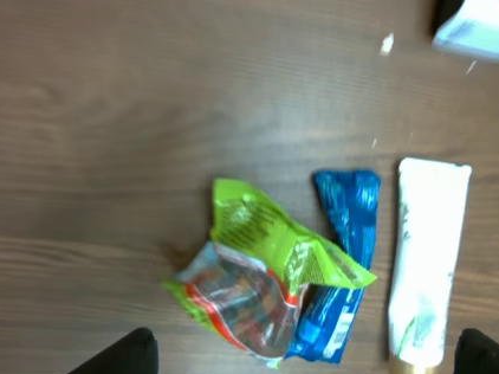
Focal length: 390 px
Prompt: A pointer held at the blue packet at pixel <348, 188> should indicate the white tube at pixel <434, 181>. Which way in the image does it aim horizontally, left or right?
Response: right

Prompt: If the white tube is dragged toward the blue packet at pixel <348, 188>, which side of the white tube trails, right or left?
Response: right

